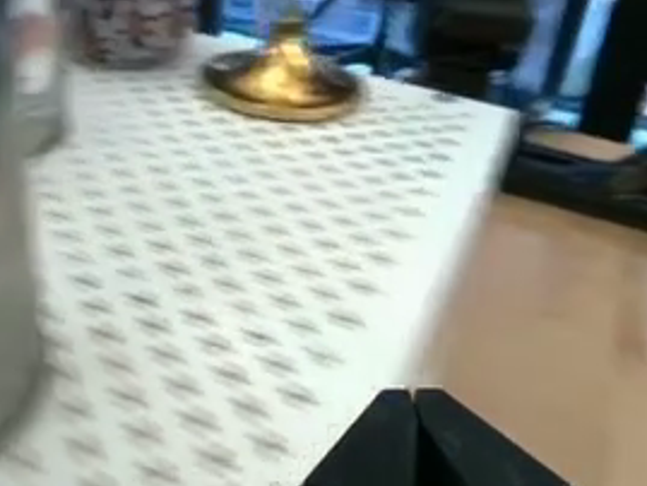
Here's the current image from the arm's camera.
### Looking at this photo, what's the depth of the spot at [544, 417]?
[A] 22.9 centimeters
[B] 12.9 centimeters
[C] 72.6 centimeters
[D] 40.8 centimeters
D

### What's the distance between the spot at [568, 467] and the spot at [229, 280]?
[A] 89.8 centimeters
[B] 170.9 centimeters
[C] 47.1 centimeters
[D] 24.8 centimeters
D

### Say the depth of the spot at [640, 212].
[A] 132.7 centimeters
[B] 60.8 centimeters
B

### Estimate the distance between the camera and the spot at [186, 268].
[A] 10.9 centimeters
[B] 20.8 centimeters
B

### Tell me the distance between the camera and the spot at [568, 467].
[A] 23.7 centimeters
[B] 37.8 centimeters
B

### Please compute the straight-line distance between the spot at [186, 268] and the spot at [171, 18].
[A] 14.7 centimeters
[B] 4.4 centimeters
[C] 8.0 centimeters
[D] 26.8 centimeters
A

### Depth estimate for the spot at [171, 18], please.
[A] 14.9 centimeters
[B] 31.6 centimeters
B

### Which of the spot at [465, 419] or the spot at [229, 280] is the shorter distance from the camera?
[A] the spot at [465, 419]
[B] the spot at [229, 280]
A

